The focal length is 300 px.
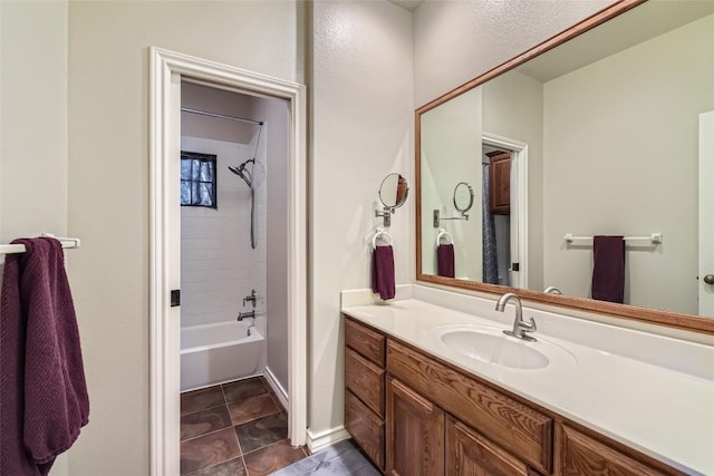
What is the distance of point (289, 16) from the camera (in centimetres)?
171

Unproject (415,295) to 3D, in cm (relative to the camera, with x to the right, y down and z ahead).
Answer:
(40, 40, 203)

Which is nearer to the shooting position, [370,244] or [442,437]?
[442,437]

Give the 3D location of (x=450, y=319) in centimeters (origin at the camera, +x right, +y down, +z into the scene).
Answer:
(49, 43, 155)

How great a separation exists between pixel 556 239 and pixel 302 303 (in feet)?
4.36

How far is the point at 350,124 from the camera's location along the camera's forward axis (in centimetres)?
182

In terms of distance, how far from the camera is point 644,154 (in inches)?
42.3

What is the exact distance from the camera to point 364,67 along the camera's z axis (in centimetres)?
186

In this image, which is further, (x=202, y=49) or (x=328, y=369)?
(x=328, y=369)

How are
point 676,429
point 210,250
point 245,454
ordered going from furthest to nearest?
point 210,250 > point 245,454 > point 676,429

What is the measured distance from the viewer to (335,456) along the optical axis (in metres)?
1.65

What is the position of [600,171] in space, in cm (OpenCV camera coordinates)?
(98, -27, 119)

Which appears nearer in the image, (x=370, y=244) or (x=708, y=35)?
(x=708, y=35)

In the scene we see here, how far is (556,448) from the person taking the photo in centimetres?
75

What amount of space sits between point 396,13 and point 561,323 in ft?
6.84

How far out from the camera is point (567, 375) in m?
0.91

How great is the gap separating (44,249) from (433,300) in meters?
1.75

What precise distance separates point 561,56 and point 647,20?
0.27m

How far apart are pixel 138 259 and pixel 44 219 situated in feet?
1.29

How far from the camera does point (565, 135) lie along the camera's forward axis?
51.2 inches

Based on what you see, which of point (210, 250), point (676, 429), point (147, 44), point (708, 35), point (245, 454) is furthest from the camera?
point (210, 250)

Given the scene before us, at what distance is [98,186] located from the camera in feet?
4.25

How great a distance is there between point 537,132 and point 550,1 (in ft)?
1.78
